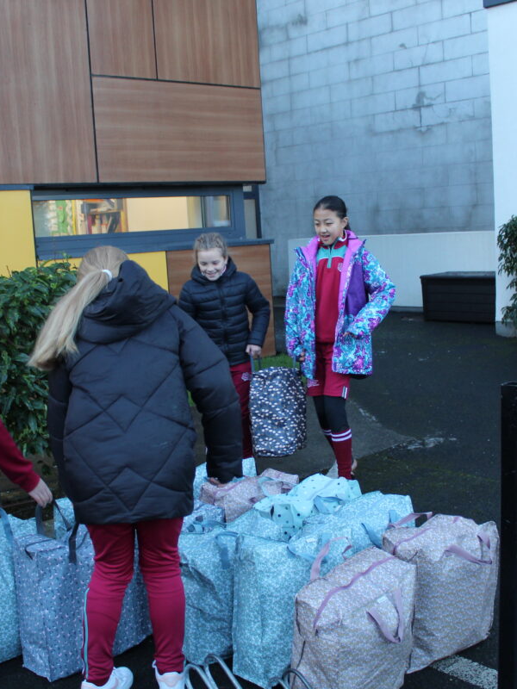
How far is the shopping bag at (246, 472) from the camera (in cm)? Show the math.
Edges: (193, 480), (255, 461)
Physical span ≈ 33.6 cm
Span in pixels = √((255 - 193)² + (480 - 461)²) = 65 px
Focal length ≈ 840 px
Distance = focal length · physical span / span in pixels = 840 · 33.6 / 65 = 434.2 cm
